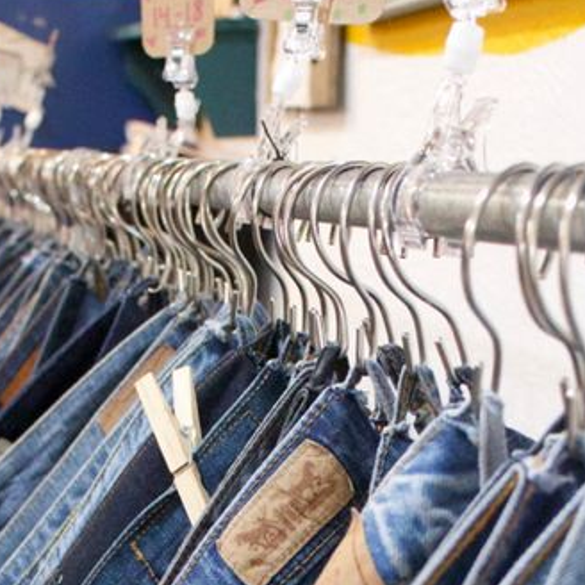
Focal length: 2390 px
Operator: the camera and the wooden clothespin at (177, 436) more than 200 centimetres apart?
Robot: nope
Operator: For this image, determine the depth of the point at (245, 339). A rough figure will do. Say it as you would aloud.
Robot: one hundred nine centimetres
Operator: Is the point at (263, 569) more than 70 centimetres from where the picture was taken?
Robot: yep
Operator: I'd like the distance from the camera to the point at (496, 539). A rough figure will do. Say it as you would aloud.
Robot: seventy-three centimetres
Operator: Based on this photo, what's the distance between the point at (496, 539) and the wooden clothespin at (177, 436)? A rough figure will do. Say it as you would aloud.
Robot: thirty-three centimetres
